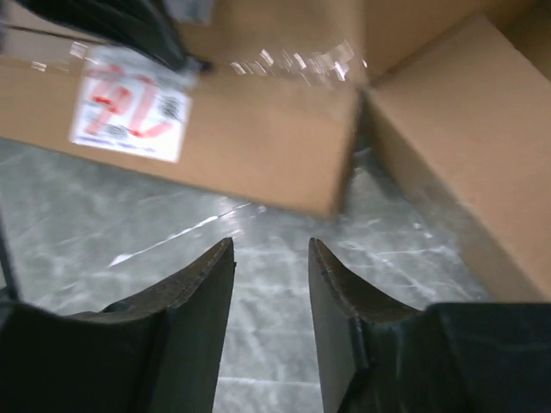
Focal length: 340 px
* **the surface at <47, 299> distance from viewpoint:** 31.9 cm
* **camera depth of the surface at <211, 395>:** 10.4 cm
* **the surface at <211, 395>–the surface at <200, 330> distance:** 3.0 cm
* **the surface at <200, 330> depth estimate:** 8.9 cm
